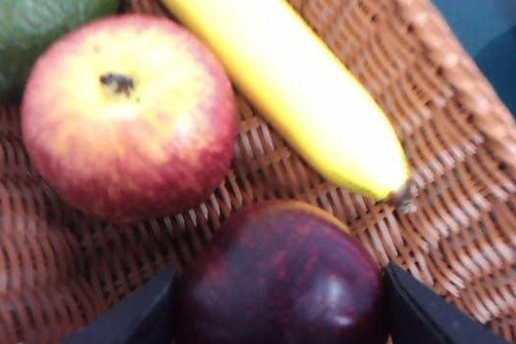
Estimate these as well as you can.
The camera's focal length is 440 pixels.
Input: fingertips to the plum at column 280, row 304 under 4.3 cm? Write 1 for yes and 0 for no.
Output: 1
